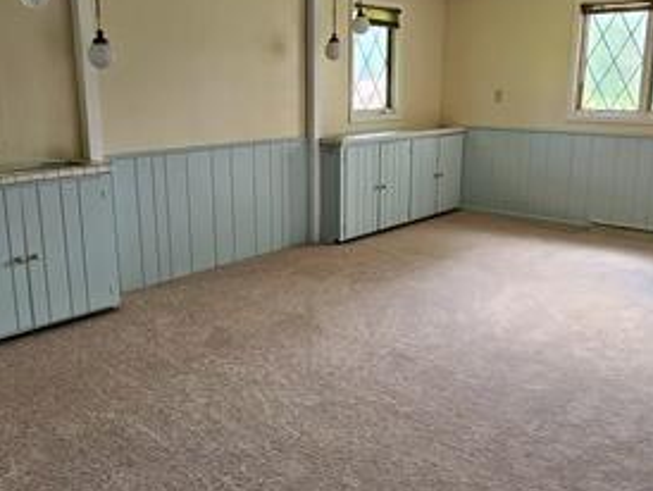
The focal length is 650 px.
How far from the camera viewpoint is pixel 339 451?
7.98ft

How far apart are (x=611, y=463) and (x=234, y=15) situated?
3.80 meters

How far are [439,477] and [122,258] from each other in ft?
8.92

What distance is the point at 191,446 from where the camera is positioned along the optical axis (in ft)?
8.11

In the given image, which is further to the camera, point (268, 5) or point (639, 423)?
point (268, 5)

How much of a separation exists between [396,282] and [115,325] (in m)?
1.82

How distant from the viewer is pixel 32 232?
348 centimetres

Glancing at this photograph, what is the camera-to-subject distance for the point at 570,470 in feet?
7.55

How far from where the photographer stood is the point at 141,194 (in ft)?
14.1

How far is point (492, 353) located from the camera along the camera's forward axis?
10.7ft

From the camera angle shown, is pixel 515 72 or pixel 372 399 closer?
pixel 372 399

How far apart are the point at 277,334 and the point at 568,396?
1.50 meters

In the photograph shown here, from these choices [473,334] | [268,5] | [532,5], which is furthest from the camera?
[532,5]

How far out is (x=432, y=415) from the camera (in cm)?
268

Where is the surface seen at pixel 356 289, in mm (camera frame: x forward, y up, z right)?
(4261, -285, 202)

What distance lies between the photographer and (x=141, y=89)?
13.9 ft

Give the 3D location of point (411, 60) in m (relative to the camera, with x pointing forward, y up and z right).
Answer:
(6.30, 1.82, 0.84)

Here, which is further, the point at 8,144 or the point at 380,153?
the point at 380,153

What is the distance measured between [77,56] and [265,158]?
1639mm

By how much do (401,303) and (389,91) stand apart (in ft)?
9.63

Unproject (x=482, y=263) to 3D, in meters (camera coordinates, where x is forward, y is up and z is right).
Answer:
(4.84, -0.13, 1.18)

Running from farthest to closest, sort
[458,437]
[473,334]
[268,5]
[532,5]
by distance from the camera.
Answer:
[532,5], [268,5], [473,334], [458,437]

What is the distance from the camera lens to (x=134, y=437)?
2.55 meters
